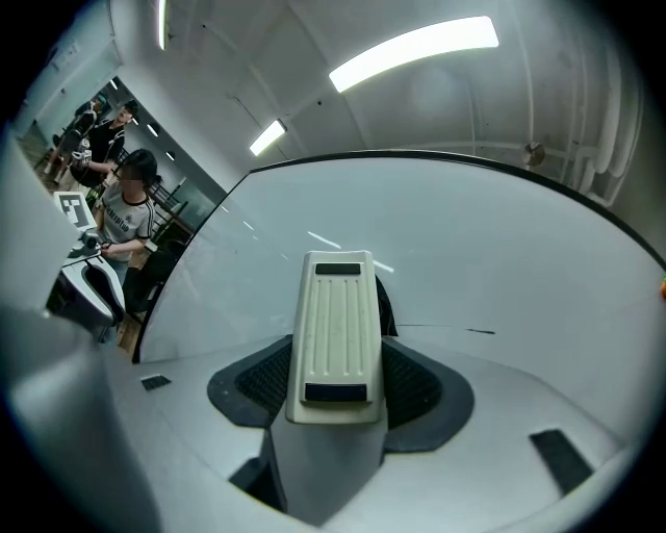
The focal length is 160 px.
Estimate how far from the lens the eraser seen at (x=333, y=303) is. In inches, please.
Around 4 inches
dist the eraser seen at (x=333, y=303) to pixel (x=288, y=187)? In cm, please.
Around 29 centimetres
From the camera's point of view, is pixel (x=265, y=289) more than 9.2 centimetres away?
Yep
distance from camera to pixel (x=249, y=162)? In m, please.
Around 3.02 metres
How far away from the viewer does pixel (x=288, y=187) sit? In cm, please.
Around 30 centimetres
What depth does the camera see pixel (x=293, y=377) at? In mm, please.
Around 75 millimetres
